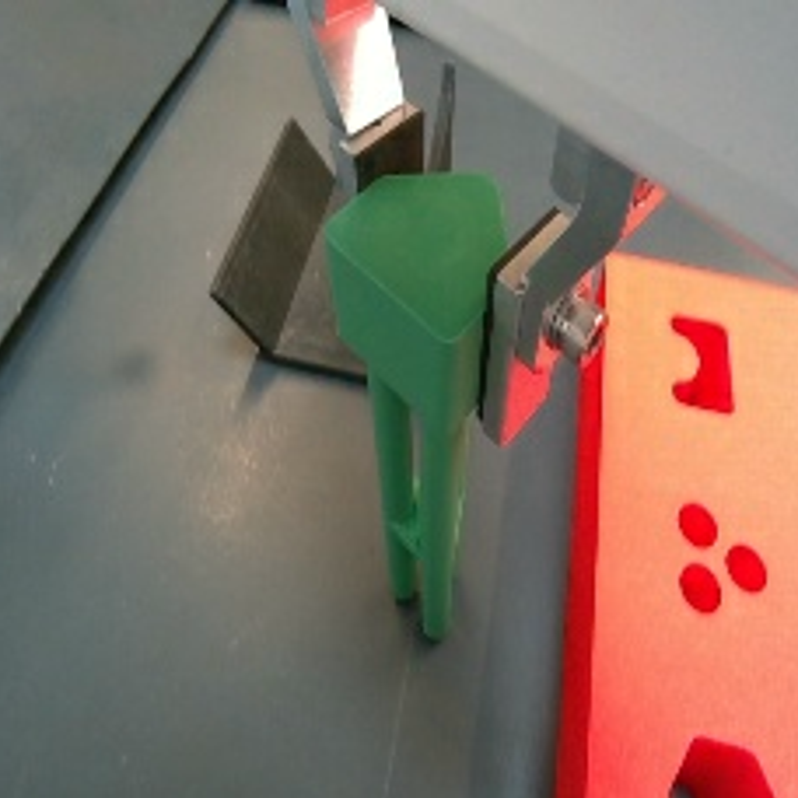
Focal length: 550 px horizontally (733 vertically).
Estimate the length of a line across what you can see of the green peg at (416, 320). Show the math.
Actual size: about 13.7 cm
Edge pixels: (416, 176), (416, 579)
Size in pixels = 579 - 176 = 403 px
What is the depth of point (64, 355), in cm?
30.9
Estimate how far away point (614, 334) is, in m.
0.25
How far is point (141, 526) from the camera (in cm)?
26.4
